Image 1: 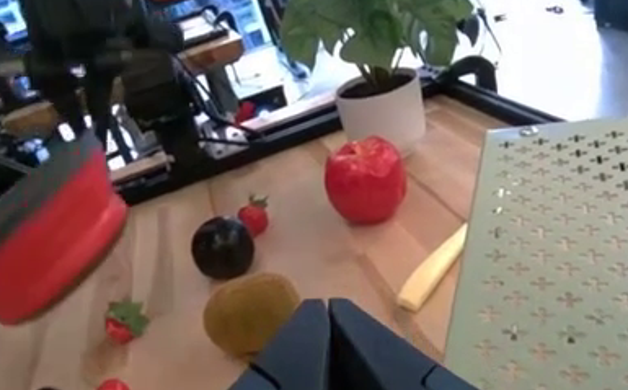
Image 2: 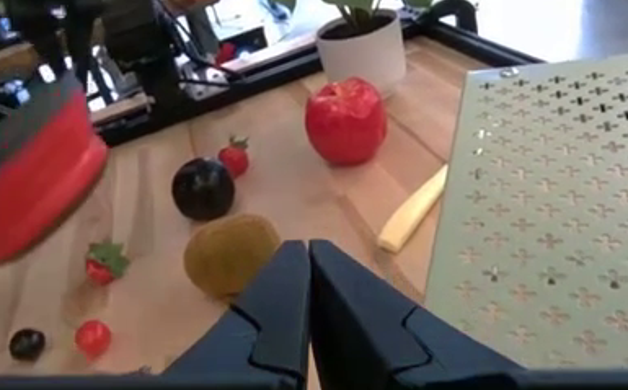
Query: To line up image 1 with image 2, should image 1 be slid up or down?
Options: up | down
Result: up
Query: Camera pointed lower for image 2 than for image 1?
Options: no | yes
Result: yes
